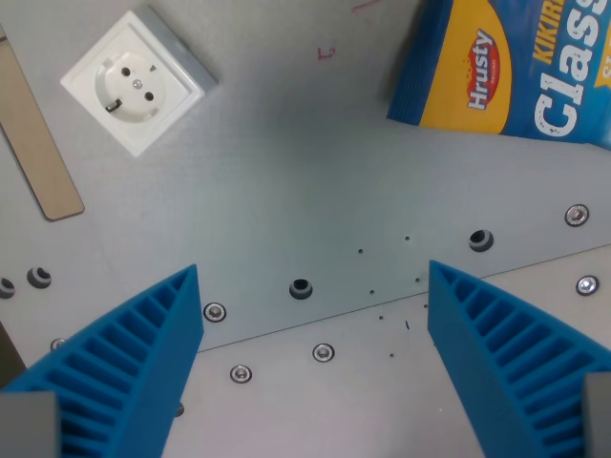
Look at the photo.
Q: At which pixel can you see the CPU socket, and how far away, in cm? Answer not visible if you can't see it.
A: not visible
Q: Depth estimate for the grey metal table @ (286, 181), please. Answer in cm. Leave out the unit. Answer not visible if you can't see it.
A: 42.1
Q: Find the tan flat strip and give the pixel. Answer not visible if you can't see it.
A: (36, 143)
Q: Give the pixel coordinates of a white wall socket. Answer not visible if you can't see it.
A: (134, 84)
